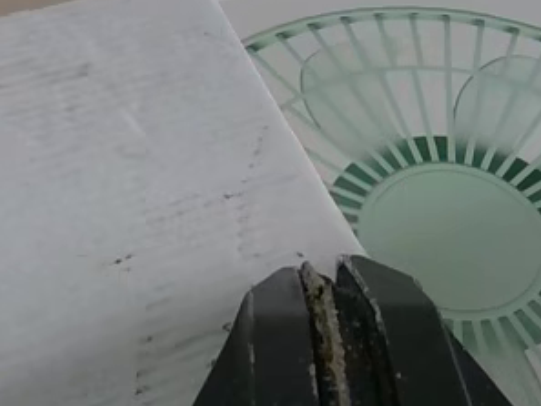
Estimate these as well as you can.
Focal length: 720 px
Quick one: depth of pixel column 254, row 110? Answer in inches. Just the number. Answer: 4.7
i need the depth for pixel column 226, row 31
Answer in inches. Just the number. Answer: 5.2
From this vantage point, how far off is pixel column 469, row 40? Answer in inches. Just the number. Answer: 5.5
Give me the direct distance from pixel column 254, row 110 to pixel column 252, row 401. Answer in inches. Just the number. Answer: 2.5
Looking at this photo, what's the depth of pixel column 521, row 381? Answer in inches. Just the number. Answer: 3.8
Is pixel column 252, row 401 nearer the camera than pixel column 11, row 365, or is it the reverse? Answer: pixel column 252, row 401
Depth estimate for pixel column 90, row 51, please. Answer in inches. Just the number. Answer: 5.0
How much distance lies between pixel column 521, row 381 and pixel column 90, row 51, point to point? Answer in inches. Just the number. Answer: 3.5
